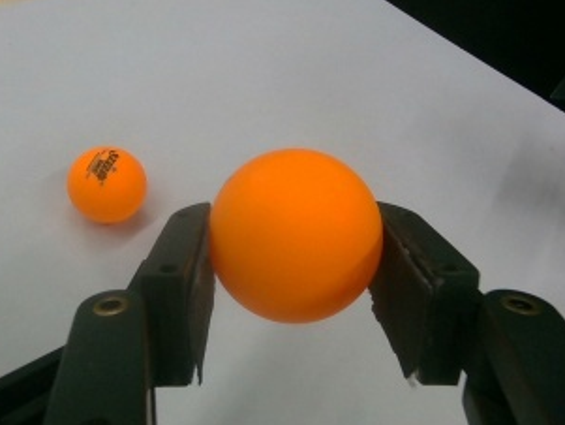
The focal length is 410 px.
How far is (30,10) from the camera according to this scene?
0.298 m

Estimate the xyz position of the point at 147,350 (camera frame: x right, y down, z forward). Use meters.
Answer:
(-0.020, 0.020, 0.059)

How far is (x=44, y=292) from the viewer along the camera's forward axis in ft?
0.614

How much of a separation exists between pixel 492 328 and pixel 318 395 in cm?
15.8

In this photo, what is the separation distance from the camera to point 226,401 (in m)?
0.187

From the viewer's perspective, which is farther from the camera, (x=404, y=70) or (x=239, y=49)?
(x=404, y=70)

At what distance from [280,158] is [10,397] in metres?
0.060

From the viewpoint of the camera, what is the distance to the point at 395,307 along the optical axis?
8.1cm

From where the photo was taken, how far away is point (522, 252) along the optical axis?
314mm

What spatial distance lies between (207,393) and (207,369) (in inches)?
0.43

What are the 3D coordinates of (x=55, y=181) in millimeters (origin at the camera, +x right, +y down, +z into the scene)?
(-130, -18, 223)

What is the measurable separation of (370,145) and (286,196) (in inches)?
10.72

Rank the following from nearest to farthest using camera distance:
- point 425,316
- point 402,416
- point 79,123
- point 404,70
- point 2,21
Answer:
1. point 425,316
2. point 402,416
3. point 79,123
4. point 2,21
5. point 404,70

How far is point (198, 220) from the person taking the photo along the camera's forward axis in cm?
9.0

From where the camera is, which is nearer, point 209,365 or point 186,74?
point 209,365

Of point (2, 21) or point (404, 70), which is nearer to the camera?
point (2, 21)

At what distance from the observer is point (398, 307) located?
0.078m

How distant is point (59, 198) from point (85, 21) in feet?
0.573

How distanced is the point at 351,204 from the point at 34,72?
0.913 feet

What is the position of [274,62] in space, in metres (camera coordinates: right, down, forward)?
(-0.007, -0.132, 0.358)

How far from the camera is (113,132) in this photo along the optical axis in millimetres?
257

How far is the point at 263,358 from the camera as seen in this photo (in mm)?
205

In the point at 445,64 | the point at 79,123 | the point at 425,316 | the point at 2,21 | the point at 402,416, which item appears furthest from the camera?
the point at 445,64
